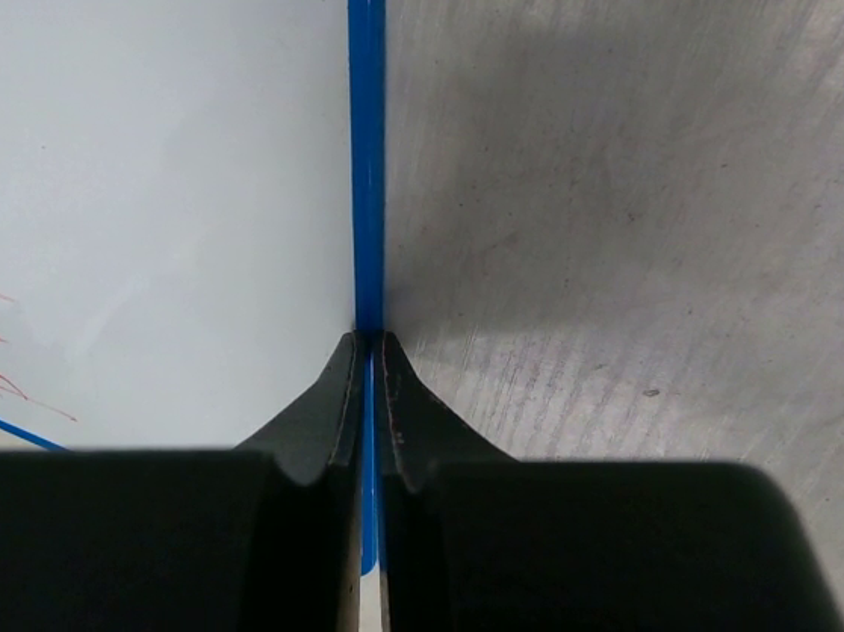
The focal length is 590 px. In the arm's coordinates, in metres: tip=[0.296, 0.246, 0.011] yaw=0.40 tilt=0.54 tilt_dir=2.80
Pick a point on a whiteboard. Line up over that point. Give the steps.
Whiteboard: pixel (147, 133)
Going straight down, the gripper lands at: (377, 336)
Gap right in the image ≈ -0.064 m
Gap up in the image ≈ 0.047 m
Image right, in the arm's axes = (cos(yaw), sin(yaw)) = (cos(0.40), sin(0.40)) = (0.921, 0.389)
Image up, in the arm's axes = (-sin(yaw), cos(yaw)) = (-0.389, 0.921)
Move = gap right * image right + gap up * image up = -0.064 * (0.921, 0.389) + 0.047 * (-0.389, 0.921) = (-0.077, 0.018) m
Goal = tip + move = (0.296, 0.246) + (-0.077, 0.018) = (0.219, 0.264) m
Distance to move = sqrt((-0.077)^2 + 0.018^2) = 0.079 m
Lined up before moving (within 0.02 m)? 0.079 >= 0.02, so no
